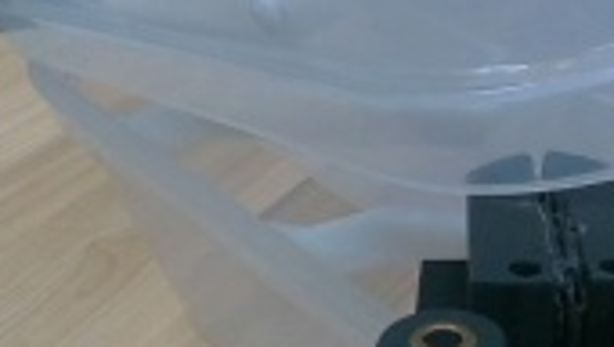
**Question:** Can you tell how far pixel (12, 233) is from the camera? Report lengths in inches.
**Answer:** About 12.4 inches

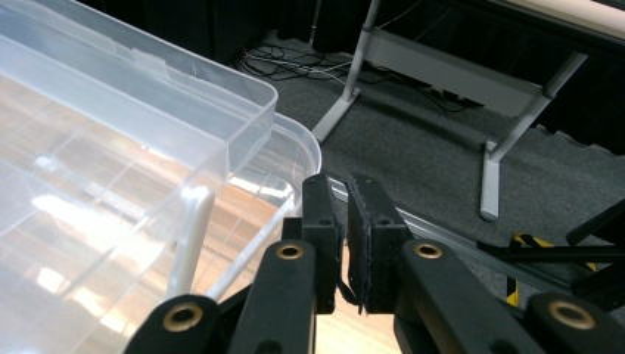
**Question:** Can you tell how far pixel (559, 34) is from the camera? Report lengths in inches.
**Answer:** About 27.8 inches

